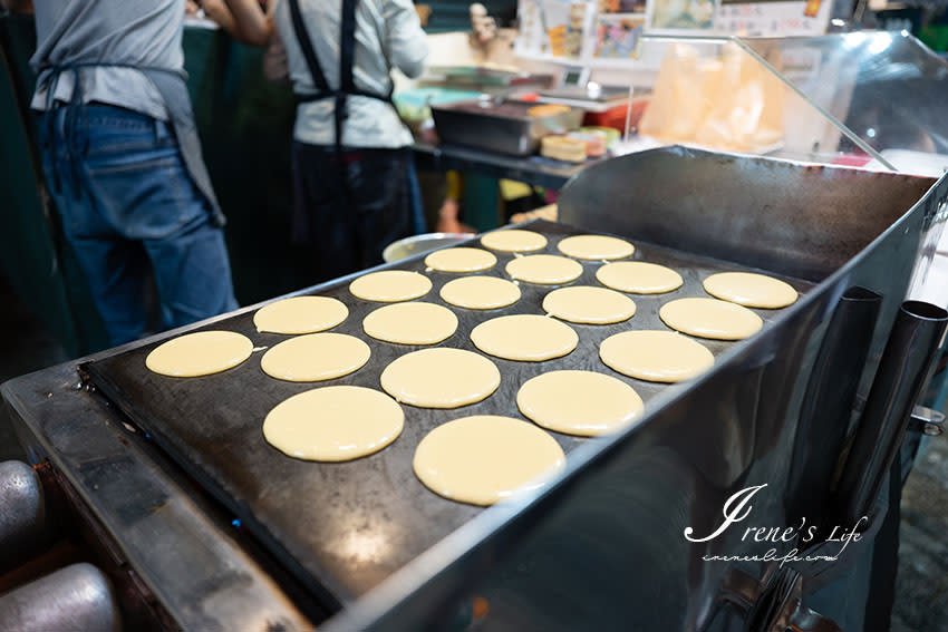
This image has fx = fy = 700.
(1) What's the camera's distance to the griddle located at (384, 483)? Report lengths in centimeters.
Solution: Roughly 60.8cm
